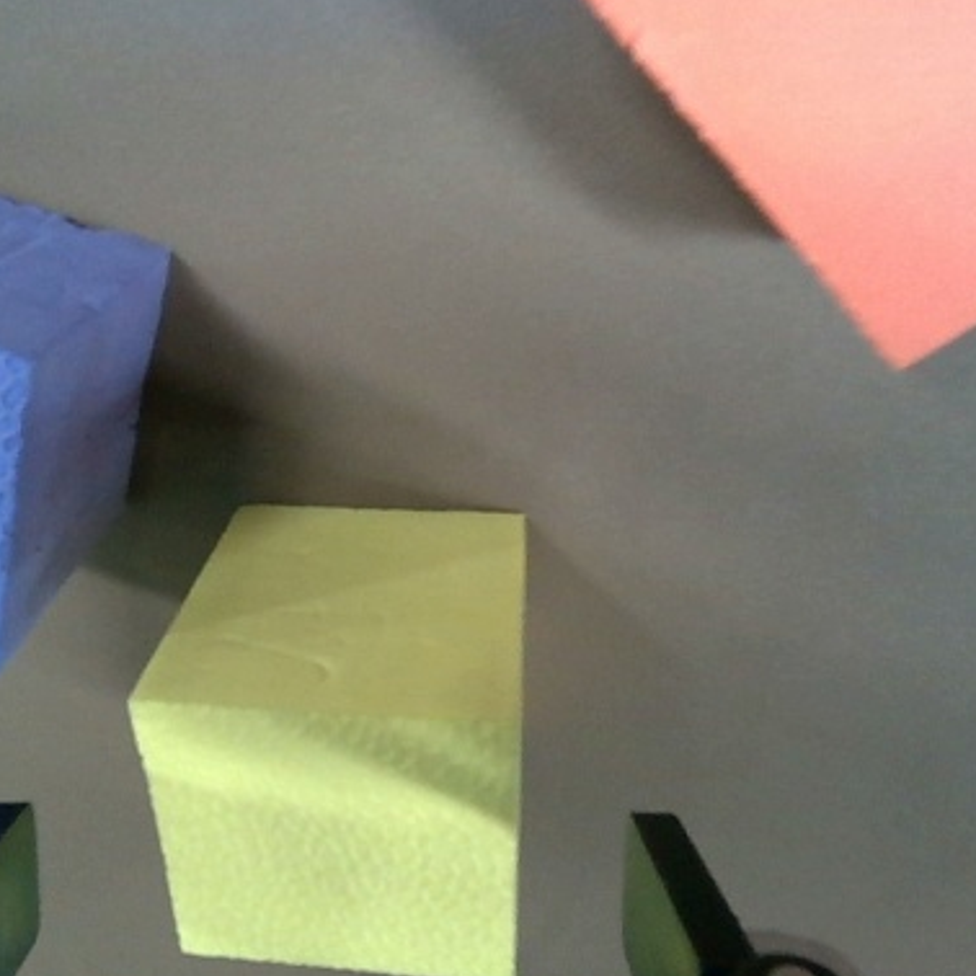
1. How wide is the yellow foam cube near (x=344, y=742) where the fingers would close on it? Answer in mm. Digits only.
60
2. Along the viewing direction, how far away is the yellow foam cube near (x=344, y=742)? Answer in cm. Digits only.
15.1
